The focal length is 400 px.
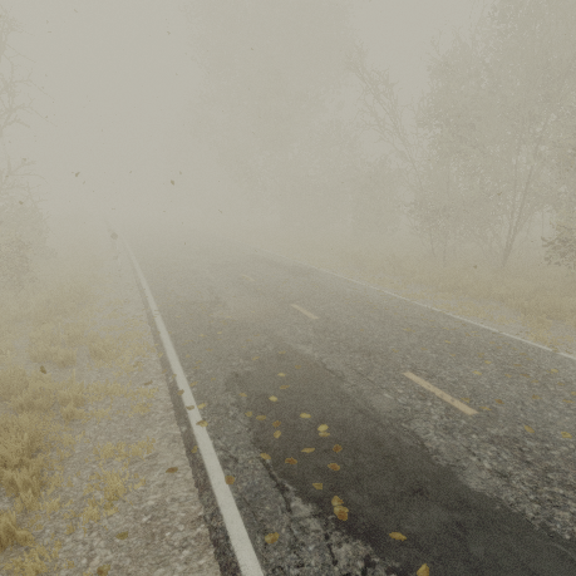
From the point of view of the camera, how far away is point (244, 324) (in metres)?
9.83

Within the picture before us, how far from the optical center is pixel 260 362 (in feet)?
25.0

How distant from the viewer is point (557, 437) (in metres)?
5.05

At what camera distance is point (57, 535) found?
3.95m

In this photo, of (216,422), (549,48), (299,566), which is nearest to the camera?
(299,566)

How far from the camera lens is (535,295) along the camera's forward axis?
38.8ft

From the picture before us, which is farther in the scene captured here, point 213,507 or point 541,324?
point 541,324

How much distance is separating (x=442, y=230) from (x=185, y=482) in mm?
17146

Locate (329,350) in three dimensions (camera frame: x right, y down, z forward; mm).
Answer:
(832, 1279, 8021)

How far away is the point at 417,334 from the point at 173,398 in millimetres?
5414

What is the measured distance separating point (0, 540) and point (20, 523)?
356 millimetres

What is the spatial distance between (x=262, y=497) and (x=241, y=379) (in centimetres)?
286

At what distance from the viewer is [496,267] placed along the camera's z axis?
55.2 feet

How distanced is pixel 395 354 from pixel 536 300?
6654 millimetres

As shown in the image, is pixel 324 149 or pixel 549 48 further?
pixel 324 149

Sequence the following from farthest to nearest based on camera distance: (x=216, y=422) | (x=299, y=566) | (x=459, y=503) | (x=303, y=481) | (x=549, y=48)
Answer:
1. (x=549, y=48)
2. (x=216, y=422)
3. (x=303, y=481)
4. (x=459, y=503)
5. (x=299, y=566)

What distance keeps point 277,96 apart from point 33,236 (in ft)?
55.5

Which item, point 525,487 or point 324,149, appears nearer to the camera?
point 525,487

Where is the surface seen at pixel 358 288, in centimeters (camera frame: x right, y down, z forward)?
(240, 3, 1378)

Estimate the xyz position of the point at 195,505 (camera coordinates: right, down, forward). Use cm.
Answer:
(-103, 241, 428)

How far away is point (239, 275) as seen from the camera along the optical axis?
1570 cm

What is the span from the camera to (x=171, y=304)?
12.0 meters
